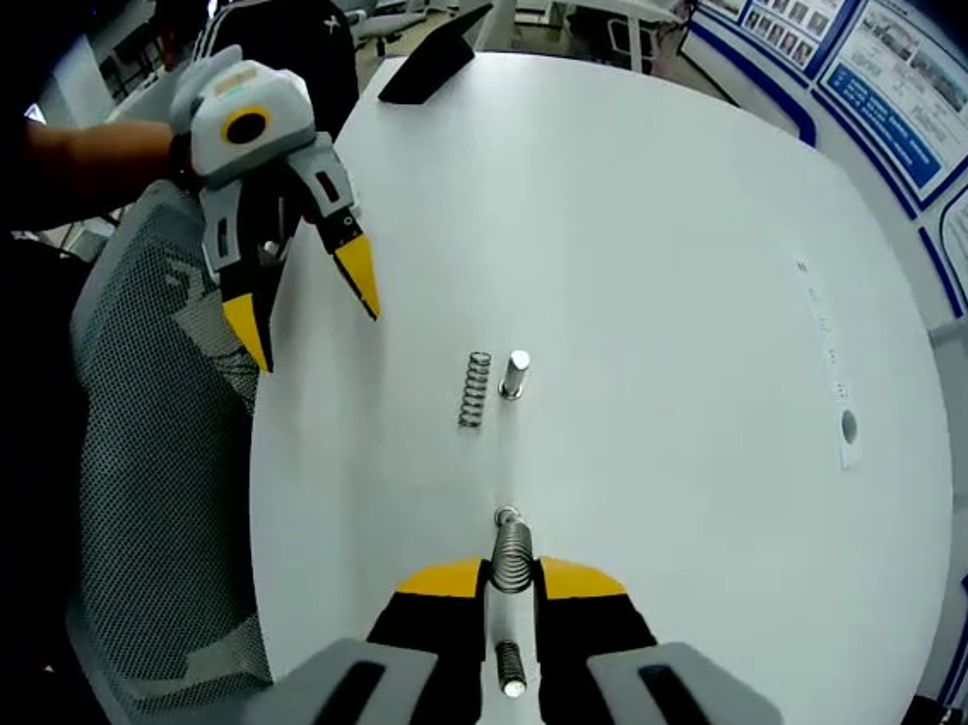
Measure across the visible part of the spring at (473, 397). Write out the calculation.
Real span ≈ 5.3 cm
Edges: (469, 425), (480, 353)
Span in pixels = √((480 - 469)² + (425 - 353)²) = 73 px
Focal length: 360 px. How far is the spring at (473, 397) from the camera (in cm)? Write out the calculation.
Depth = focal length × real span / span in pixels = 360 × 5.3 / 73 = 26.1 cm
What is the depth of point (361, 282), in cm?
18.2
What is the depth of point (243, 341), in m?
0.158
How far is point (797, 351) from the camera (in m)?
0.300
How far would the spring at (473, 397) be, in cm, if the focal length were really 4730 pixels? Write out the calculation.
Depth = focal length × real span / span in pixels = 4730 × 5.3 / 73 = 343.4 cm
